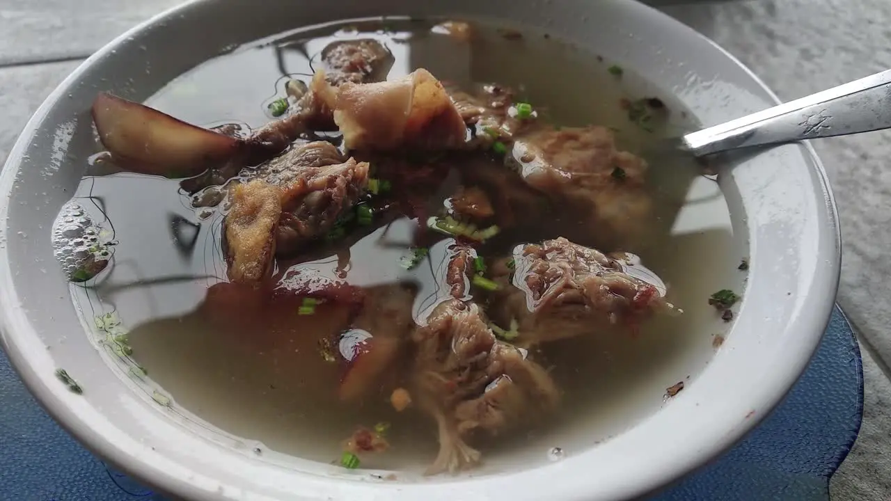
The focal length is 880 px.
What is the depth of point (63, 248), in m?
0.199
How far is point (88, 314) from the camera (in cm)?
19.2
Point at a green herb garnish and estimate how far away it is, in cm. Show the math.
Pixel: (463, 229)
Opposite edges: (428, 223), (497, 234)
Span in pixels = sqrt((497 - 428)**2 + (234 - 223)**2) = 70 px
True span ~ 1.8 cm
Depth = focal length * true span / span in pixels = 880 * 1.8 / 70 = 22.6 cm
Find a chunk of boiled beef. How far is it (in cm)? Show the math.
Pixel: (570, 293)
Opposite edges: (495, 291), (672, 306)
Span in pixels = sqrt((672 - 495)**2 + (306 - 291)**2) = 178 px
True span ~ 4.1 cm
Depth = focal length * true span / span in pixels = 880 * 4.1 / 178 = 20.3 cm
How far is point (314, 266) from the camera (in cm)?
20.9
